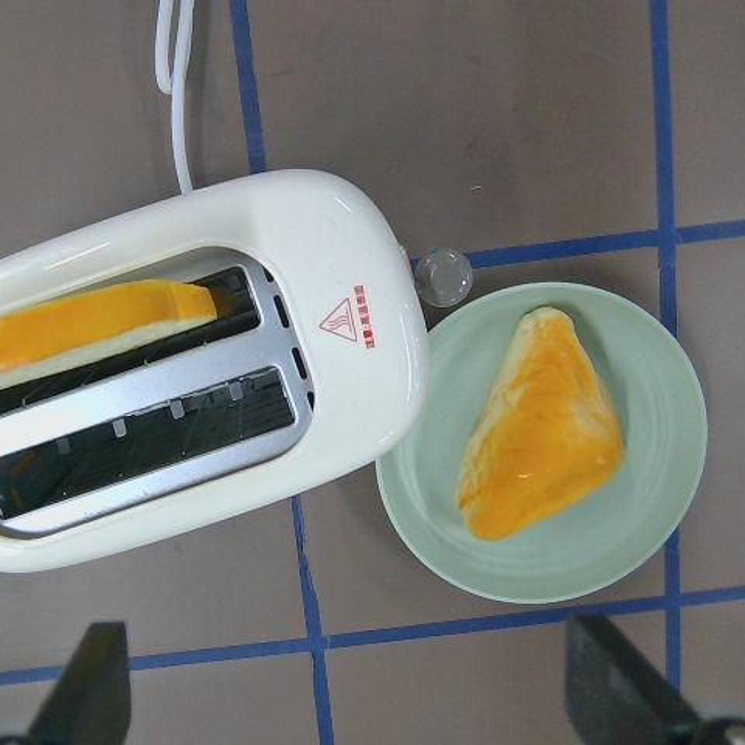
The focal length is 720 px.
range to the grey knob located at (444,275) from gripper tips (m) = 0.178
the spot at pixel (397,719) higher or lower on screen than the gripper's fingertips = lower
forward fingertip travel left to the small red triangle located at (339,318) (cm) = 12.5
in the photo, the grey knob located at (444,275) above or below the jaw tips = above
